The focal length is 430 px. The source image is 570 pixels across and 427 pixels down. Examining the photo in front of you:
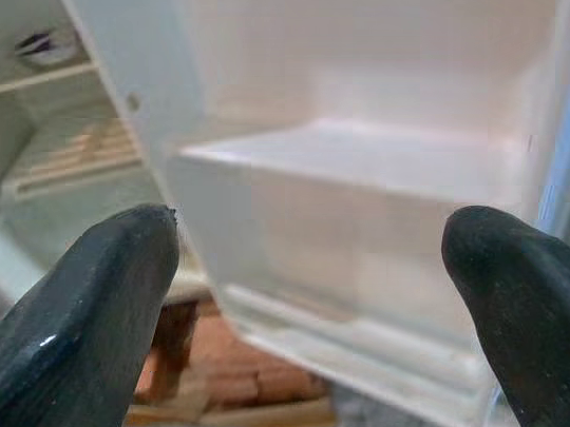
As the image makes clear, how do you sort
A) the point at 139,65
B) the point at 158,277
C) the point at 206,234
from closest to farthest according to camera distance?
the point at 158,277
the point at 139,65
the point at 206,234

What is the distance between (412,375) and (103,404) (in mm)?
496

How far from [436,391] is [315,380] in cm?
31.9

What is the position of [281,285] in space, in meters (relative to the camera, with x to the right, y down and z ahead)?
(-0.005, 0.095, 0.569)

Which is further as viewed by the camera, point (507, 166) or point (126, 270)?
point (507, 166)

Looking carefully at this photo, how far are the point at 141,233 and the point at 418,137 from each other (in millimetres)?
284

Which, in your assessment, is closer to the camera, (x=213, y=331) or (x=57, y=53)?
(x=57, y=53)

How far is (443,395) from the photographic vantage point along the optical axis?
484mm

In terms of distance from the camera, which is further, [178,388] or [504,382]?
[178,388]

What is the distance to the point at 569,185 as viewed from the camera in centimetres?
27.1

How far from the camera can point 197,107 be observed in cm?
41.0

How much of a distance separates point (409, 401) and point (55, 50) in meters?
0.641

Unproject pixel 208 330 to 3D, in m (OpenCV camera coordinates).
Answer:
(-0.134, 0.205, 0.759)

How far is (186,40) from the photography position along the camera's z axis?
0.370m

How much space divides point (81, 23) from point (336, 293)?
0.389 meters

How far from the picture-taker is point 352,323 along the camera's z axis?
53.3 cm

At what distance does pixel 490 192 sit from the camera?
28.8cm

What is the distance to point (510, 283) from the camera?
7.8cm

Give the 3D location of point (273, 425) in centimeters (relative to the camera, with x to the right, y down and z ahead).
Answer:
(-2.1, 39.1, 79.9)

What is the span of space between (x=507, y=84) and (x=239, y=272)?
1.254 feet

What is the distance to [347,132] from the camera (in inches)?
14.11

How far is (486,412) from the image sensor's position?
0.448 m

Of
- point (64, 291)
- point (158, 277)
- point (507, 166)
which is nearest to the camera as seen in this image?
point (64, 291)
